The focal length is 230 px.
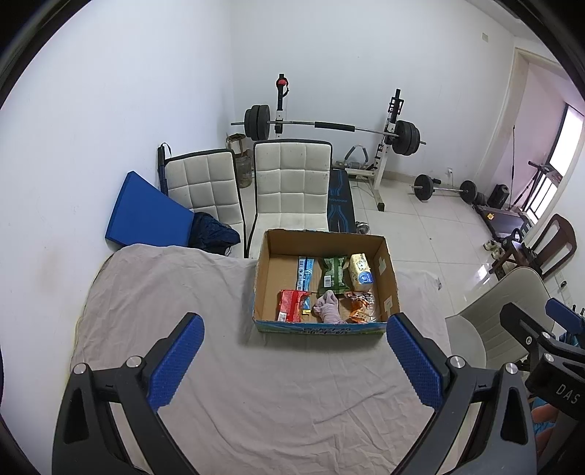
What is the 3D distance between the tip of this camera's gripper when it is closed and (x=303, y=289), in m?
0.47

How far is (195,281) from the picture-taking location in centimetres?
60.9

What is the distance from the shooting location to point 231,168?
1003 millimetres

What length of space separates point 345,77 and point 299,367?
2.06 metres

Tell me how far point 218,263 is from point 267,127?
55.24 inches

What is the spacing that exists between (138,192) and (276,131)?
4.375 ft

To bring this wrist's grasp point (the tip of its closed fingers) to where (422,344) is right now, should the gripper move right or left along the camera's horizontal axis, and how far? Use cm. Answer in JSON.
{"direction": "right", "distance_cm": 5.3}

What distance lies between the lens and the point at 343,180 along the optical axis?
187.9cm

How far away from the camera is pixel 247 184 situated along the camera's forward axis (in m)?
2.10

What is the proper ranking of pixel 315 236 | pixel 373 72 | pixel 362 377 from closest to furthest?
pixel 362 377 → pixel 315 236 → pixel 373 72

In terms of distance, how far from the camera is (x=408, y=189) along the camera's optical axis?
218.7 cm

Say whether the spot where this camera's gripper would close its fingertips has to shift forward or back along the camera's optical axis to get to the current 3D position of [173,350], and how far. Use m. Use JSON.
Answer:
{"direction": "back", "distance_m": 0.059}

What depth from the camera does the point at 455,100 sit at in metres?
1.44

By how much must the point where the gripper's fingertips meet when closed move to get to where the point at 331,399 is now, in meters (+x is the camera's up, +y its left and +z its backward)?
(-0.322, -0.084, -0.295)

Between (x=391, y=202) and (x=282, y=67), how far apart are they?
1.61 metres

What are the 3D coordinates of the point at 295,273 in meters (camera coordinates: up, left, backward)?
(-0.082, -0.001, -0.642)

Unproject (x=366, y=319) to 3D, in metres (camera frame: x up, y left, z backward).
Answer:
(-0.189, -0.179, -0.530)

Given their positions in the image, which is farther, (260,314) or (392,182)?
(392,182)

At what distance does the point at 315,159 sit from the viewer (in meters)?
1.06

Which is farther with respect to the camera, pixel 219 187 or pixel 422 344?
pixel 219 187

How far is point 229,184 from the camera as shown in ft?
3.45

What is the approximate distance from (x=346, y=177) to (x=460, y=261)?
128.4cm

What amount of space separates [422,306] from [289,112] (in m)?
1.90

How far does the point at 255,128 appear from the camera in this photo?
1564mm

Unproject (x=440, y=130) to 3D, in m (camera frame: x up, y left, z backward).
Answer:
(1.169, -1.485, -1.728)

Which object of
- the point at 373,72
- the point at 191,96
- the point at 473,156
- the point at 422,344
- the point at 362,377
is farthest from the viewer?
the point at 473,156
